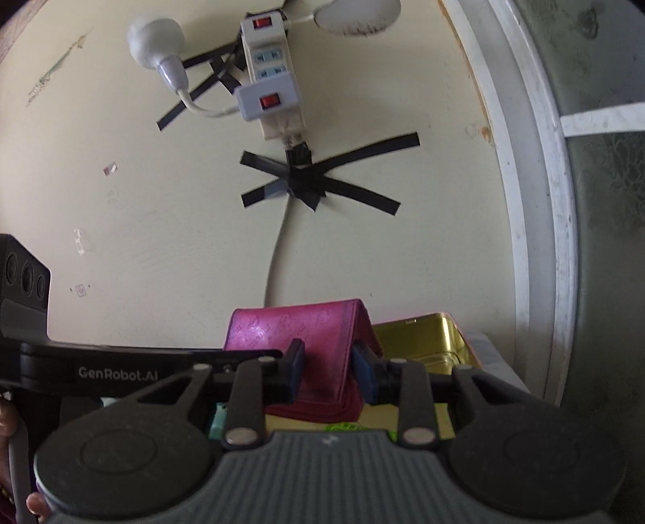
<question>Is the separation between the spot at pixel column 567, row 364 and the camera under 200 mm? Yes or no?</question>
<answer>No</answer>
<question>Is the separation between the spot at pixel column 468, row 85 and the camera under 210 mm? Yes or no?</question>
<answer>No</answer>
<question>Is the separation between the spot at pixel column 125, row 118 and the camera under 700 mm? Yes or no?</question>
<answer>Yes</answer>
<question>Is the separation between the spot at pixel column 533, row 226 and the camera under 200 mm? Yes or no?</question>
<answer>No</answer>
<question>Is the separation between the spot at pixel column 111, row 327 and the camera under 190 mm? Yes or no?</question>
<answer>No</answer>
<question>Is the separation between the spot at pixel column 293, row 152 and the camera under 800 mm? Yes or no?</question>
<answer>Yes</answer>
